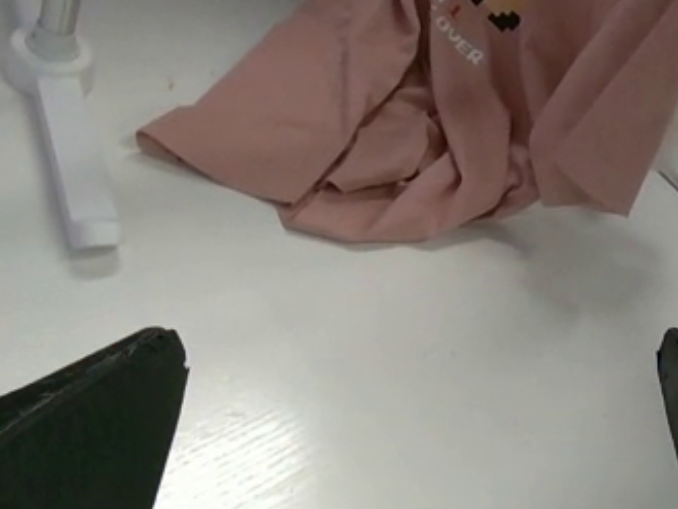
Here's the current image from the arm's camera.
proximity winner point 137,456 vs point 316,40 ... Point 137,456.
nearer of point 534,7 and point 489,398 ... Point 489,398.
depth margin point 450,118 over point 621,102 ... 94 millimetres.
3D distance between point 534,7 and point 621,102 ... 130 millimetres.
